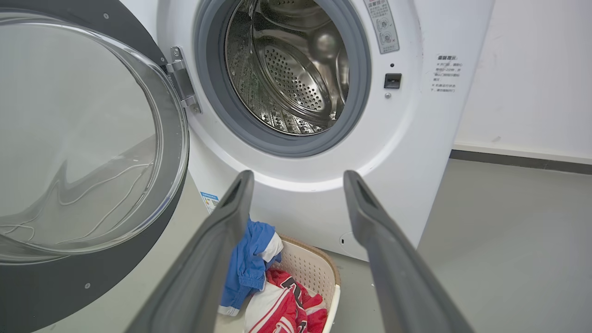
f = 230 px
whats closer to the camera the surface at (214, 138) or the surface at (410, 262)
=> surface at (410, 262)
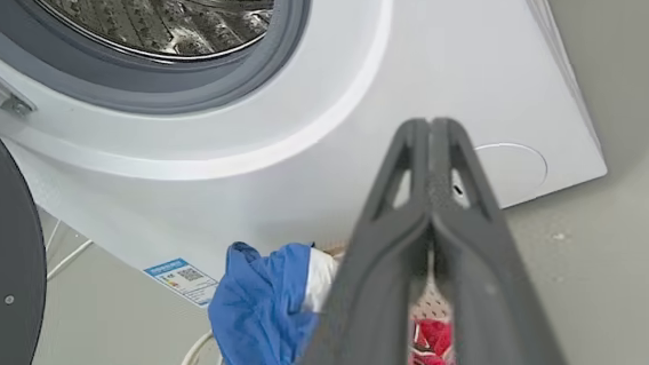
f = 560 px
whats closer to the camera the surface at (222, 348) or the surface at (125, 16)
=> surface at (222, 348)
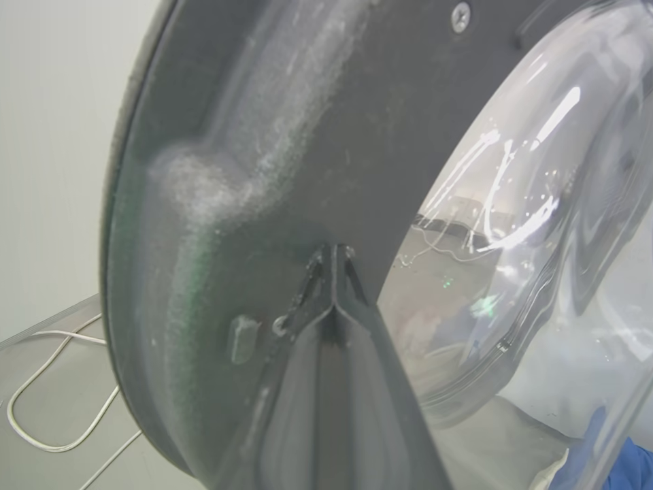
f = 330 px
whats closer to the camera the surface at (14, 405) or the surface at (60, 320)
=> surface at (14, 405)
